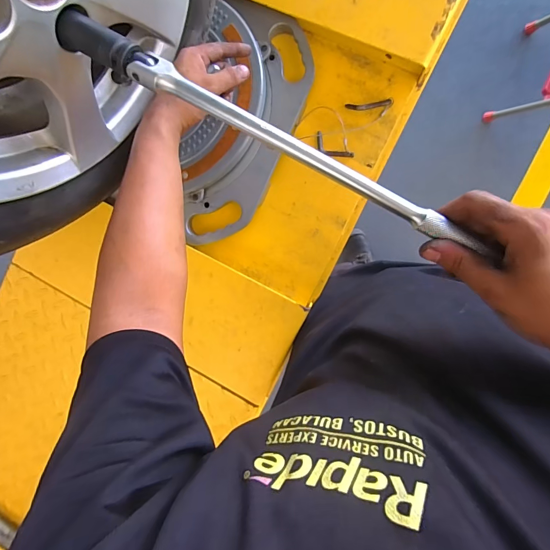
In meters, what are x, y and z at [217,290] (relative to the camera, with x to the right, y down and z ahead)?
(-0.088, 0.019, 0.538)

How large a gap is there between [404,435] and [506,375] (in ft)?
0.354

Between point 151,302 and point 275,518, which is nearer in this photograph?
point 275,518

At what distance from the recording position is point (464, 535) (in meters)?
0.162

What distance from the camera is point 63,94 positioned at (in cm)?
30.3

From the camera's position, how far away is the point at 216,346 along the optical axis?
550 mm

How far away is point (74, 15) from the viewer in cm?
26.1

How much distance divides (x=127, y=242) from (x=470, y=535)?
1.089ft

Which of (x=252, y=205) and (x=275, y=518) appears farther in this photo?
(x=252, y=205)

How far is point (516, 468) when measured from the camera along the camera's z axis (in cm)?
19.6

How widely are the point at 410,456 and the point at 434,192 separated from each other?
1254mm

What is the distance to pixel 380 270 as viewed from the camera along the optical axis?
1.730 feet

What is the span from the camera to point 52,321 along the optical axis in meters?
0.601

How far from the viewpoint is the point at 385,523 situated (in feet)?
0.559

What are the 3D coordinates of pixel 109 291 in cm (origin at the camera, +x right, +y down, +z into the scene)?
(-15.4, 1.2, 33.1)

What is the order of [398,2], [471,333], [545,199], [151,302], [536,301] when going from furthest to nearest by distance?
[545,199] → [398,2] → [151,302] → [471,333] → [536,301]

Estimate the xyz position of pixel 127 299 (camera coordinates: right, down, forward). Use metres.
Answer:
(-0.137, 0.020, 0.330)

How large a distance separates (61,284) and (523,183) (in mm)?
1453

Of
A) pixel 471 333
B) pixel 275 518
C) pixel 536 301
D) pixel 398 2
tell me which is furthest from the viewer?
pixel 398 2

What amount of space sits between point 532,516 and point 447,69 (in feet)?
4.279

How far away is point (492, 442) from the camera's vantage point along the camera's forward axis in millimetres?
212

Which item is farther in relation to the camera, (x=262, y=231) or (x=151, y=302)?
(x=262, y=231)

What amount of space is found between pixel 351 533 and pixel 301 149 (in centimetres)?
23.7
